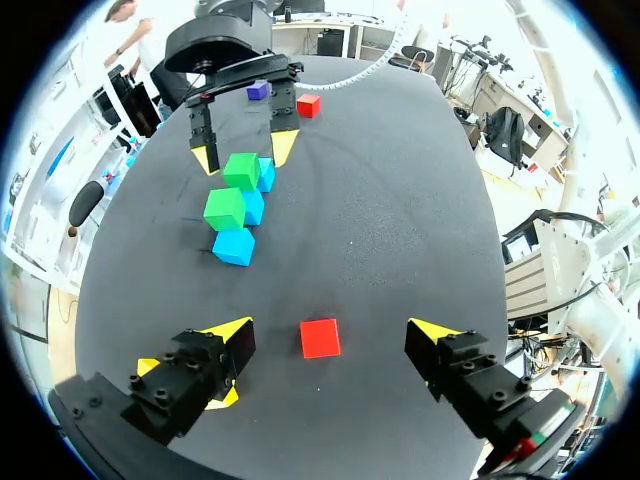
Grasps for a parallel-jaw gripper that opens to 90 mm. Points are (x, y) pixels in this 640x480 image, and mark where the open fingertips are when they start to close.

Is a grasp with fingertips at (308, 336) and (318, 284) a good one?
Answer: No

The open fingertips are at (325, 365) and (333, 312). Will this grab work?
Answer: Yes

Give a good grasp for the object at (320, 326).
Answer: [[291, 339], [349, 336]]

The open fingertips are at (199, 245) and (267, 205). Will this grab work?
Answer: Yes

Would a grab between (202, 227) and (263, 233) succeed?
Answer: Yes

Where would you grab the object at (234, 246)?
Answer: [[207, 231], [256, 229]]

